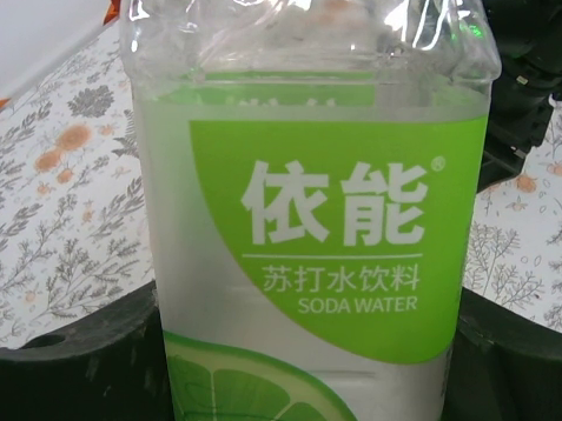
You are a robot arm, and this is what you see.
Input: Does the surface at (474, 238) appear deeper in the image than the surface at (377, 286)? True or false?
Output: true
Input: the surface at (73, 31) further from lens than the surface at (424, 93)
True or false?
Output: true
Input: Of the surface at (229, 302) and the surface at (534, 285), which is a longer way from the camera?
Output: the surface at (534, 285)
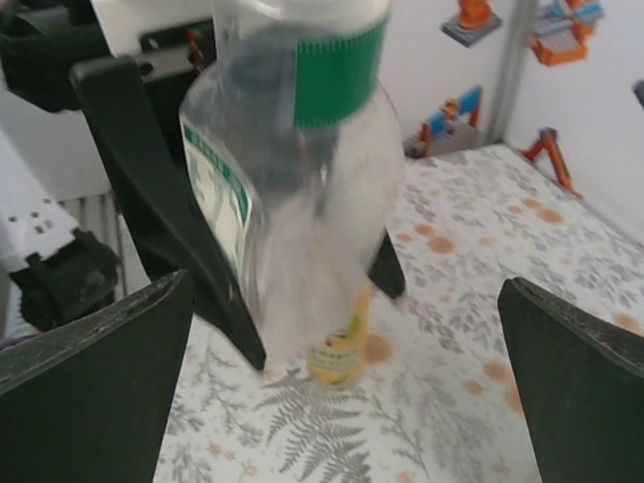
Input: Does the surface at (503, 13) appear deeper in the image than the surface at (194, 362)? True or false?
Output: true
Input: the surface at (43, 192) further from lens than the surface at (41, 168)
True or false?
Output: false
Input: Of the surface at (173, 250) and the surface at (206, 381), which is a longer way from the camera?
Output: the surface at (206, 381)
